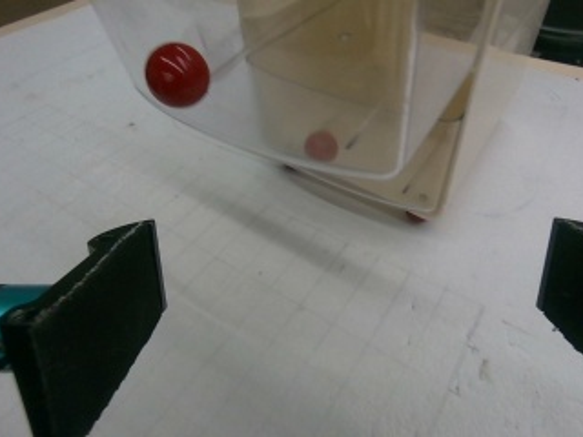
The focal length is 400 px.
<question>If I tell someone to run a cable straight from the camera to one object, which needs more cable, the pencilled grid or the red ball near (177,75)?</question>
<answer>the pencilled grid</answer>
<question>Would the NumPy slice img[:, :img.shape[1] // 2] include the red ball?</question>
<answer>yes</answer>
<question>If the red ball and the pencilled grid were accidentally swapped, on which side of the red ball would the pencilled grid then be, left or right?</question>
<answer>left</answer>
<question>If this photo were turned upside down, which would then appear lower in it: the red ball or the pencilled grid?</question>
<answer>the red ball</answer>
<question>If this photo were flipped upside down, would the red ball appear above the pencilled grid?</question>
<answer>no</answer>
